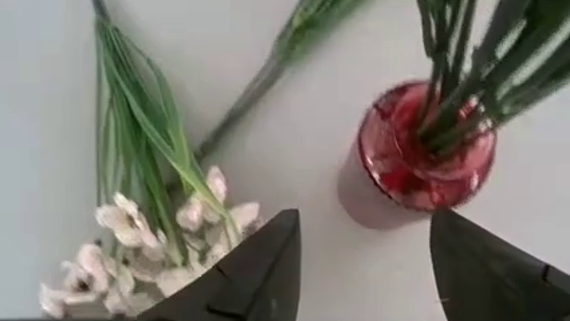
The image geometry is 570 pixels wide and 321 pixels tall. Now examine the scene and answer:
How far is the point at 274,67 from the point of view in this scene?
0.914 feet

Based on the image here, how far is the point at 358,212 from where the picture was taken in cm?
25.4

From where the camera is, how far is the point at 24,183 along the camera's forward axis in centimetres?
26.9

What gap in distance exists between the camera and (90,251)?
0.786ft

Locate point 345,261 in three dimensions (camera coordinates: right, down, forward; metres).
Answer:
(0.036, 0.058, 0.248)

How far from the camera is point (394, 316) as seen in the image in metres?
0.239

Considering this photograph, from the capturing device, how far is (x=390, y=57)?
0.276 m

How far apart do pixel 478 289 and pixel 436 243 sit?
23mm

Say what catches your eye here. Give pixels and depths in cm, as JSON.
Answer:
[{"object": "white sprigs", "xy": [145, 247], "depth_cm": 23.2}, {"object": "red vase", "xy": [427, 160], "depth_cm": 14.1}]

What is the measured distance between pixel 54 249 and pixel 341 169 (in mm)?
172

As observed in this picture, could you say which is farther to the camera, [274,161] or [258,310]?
[274,161]

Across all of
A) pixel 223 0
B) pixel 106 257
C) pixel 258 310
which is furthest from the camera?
pixel 223 0

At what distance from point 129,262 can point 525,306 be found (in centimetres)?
20.9

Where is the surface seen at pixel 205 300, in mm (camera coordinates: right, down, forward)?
(-11, 20, 62)

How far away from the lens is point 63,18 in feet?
0.968

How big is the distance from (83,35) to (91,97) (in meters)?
0.044

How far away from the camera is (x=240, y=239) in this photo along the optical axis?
0.769 feet

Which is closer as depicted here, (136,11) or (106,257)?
(106,257)
